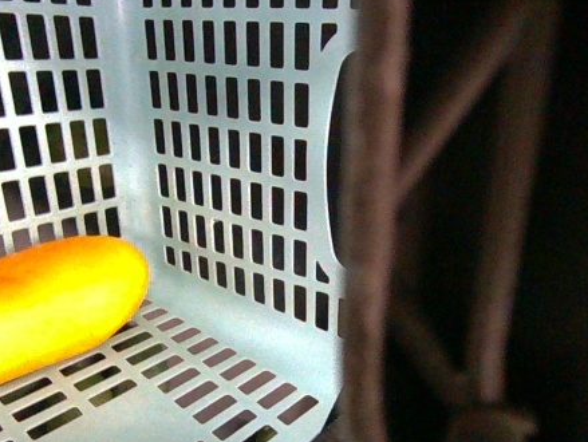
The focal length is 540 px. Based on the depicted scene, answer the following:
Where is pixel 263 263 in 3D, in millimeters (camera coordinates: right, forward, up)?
(-17, 301, -24)

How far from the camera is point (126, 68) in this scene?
311mm

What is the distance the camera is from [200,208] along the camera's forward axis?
316 mm

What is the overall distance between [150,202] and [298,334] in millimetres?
122

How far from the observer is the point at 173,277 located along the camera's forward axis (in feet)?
1.131

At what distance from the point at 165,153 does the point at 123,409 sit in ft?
0.470

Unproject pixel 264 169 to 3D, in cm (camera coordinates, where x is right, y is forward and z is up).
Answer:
(-1.5, 28.2, 2.6)

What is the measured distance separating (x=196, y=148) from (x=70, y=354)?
129 millimetres

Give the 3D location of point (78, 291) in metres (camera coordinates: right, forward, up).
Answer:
(-0.110, 0.281, -0.036)

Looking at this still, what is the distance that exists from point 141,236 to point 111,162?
48mm

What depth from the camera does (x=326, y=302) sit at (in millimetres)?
285

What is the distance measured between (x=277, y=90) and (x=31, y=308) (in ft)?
0.521

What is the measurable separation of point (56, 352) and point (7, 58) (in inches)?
5.76

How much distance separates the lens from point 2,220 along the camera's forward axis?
0.289 metres

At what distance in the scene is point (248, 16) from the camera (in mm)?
262

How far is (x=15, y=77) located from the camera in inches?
10.96

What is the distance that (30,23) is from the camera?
277 millimetres

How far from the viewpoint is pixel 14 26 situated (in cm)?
27.2
